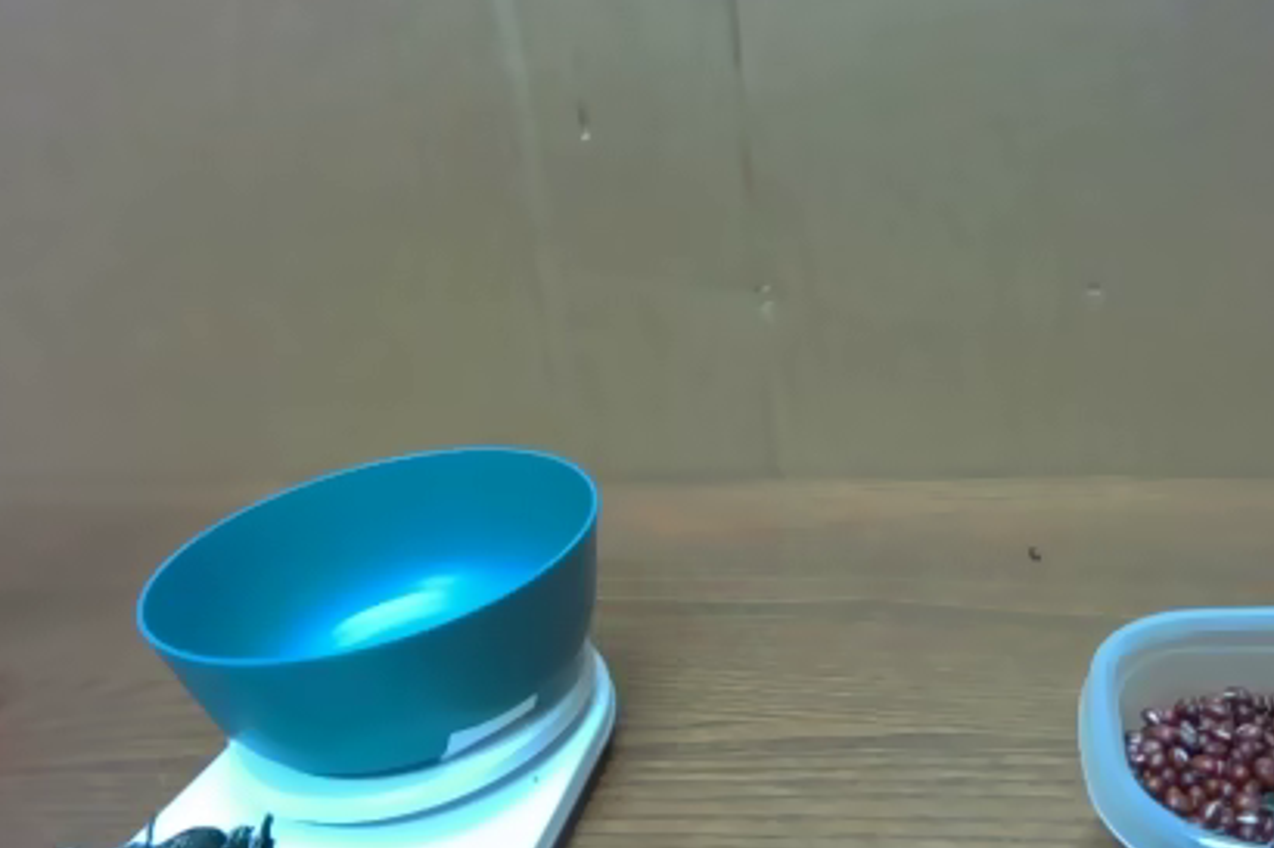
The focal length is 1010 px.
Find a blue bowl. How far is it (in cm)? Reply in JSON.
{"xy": [374, 560], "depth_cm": 44.6}
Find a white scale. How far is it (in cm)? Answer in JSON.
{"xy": [421, 846], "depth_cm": 34.1}
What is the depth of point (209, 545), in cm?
40.1
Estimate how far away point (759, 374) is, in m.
0.63
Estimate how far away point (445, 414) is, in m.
0.69
